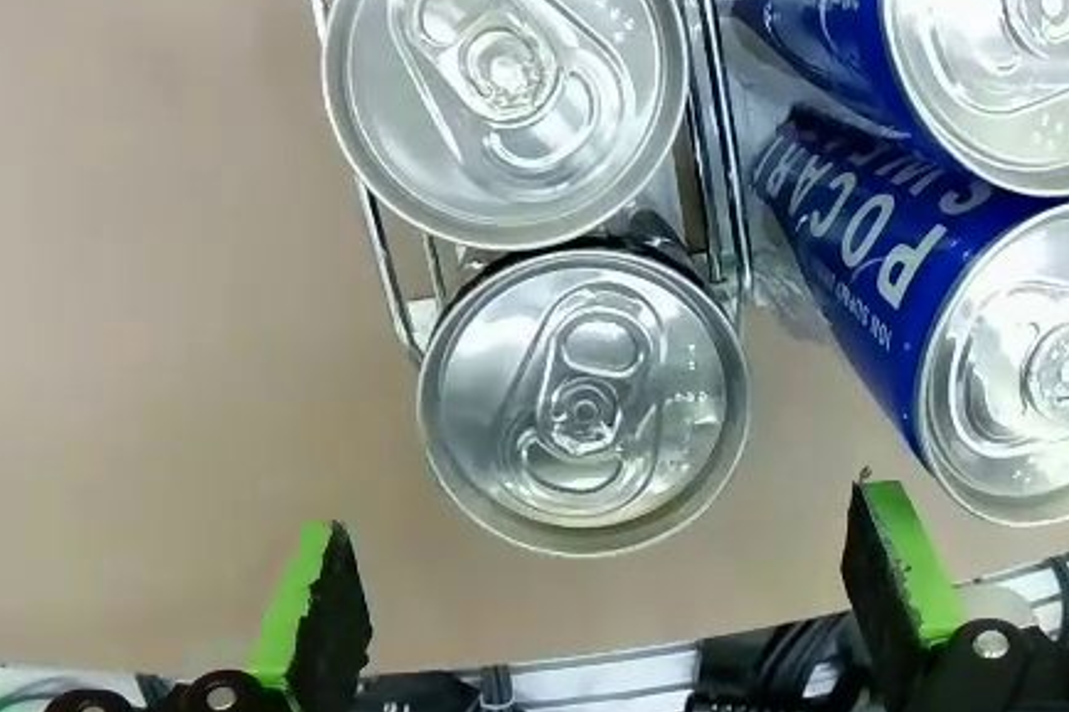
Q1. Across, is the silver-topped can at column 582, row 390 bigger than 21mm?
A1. yep

